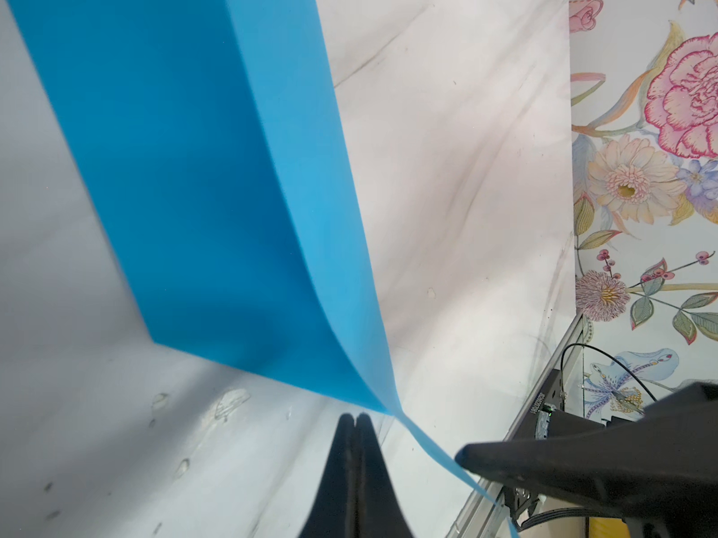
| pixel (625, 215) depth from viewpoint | 52 centimetres. |
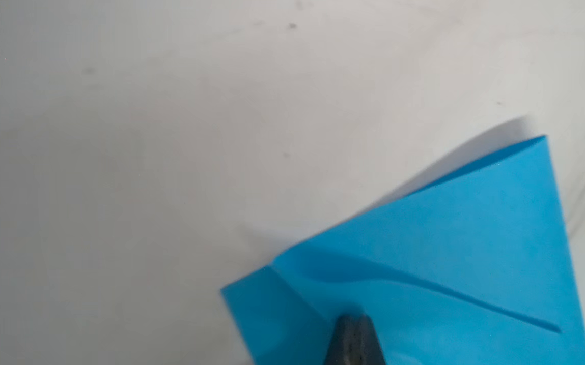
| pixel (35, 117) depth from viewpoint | 8 centimetres. |
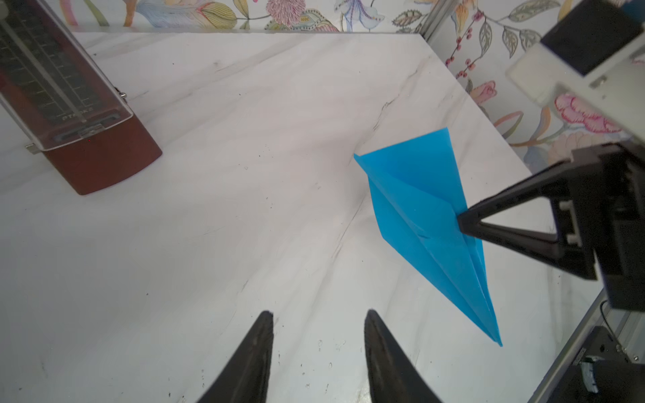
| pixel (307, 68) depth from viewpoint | 45 centimetres. |
